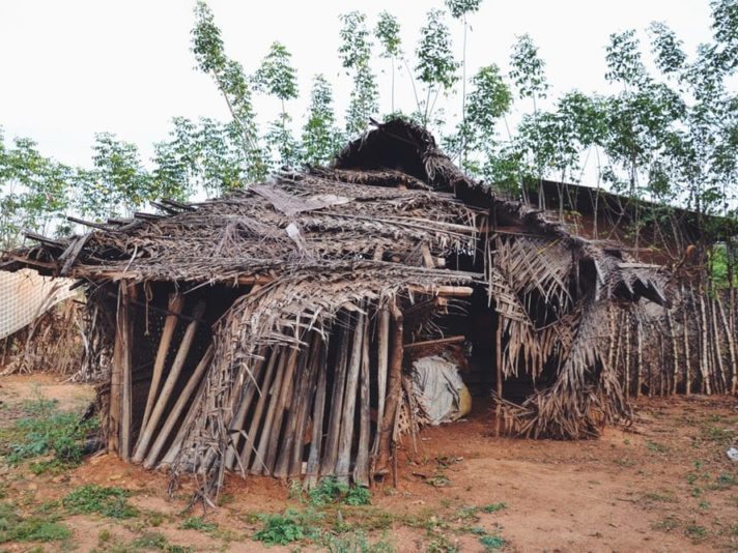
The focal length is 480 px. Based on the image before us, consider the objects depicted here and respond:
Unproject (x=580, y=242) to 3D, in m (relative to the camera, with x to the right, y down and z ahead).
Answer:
(2.87, -0.46, 6.62)

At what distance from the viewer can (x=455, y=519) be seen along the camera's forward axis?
4234 millimetres

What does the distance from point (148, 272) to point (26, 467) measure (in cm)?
257

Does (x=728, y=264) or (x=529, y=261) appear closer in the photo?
(x=529, y=261)

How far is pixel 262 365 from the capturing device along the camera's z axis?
17.1 ft

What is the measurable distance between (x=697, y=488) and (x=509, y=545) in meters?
2.64

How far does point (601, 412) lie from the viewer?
7.23m

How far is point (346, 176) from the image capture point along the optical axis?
8.65m

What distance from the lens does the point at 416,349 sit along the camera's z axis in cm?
554

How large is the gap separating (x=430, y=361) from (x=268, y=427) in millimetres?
3622

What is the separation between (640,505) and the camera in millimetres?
4614

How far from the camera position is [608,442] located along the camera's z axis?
6.87 meters

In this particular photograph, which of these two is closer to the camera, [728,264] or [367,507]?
[367,507]

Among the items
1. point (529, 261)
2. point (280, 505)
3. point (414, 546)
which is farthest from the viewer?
point (529, 261)

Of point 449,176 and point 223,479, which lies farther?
point 449,176

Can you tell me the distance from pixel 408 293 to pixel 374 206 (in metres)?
2.72

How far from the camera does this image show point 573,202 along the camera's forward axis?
12.6 meters

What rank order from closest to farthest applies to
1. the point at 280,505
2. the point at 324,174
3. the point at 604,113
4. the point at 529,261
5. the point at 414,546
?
the point at 414,546 → the point at 280,505 → the point at 529,261 → the point at 324,174 → the point at 604,113

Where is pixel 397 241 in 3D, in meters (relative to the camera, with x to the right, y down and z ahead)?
(0.34, -0.42, 5.88)

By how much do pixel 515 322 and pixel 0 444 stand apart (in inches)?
272

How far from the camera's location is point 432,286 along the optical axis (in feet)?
14.9

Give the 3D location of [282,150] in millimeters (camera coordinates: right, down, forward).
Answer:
(-2683, -3896, 14836)

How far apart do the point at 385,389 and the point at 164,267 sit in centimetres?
259
